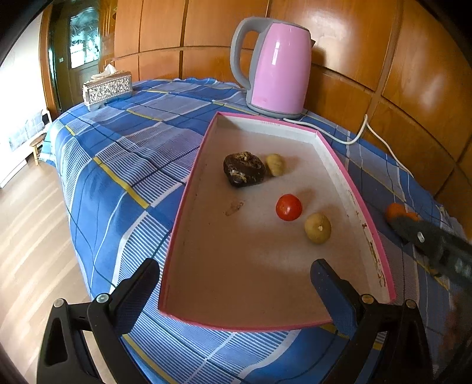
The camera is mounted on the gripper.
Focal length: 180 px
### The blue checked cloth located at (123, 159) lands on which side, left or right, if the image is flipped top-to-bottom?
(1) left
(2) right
1

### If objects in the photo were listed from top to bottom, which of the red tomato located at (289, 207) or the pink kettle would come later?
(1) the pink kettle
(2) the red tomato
2

